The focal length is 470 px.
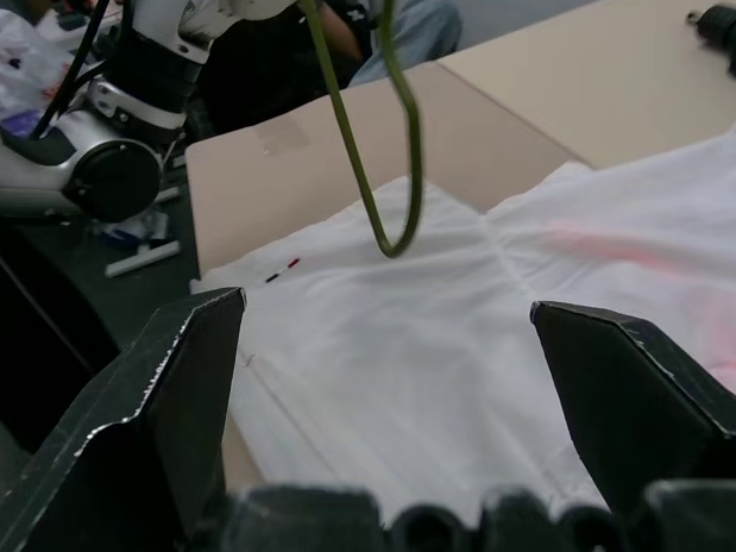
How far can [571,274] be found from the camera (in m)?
0.34

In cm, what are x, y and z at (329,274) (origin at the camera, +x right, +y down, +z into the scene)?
(-3.3, -0.1, 40.3)

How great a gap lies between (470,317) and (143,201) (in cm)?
25.4

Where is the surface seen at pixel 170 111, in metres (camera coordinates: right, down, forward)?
(-0.138, -0.115, 0.324)

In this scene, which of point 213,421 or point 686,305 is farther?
point 686,305

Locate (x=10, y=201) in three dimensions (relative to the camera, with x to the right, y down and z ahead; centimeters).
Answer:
(-23.3, -4.8, 29.7)

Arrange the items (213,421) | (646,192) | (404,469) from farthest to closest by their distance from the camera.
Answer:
1. (646,192)
2. (404,469)
3. (213,421)

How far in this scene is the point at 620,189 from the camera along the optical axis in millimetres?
369

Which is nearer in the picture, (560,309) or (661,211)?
(560,309)

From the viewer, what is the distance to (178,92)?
0.32 meters

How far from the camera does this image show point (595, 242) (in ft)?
1.14

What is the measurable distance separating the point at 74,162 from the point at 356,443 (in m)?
0.26

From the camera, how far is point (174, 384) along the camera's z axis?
0.06 m

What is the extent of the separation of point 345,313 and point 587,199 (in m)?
0.21

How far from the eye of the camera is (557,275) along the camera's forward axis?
1.117 feet

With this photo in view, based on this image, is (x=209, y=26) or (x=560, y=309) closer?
(x=560, y=309)

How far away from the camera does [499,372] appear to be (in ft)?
0.98

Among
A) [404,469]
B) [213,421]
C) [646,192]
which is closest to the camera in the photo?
[213,421]

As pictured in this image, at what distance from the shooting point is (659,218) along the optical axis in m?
0.34

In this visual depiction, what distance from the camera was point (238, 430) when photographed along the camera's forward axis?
1.017 ft

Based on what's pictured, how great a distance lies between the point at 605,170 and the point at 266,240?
311 mm

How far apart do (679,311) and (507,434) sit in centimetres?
13.6

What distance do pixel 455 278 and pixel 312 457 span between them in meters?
0.17
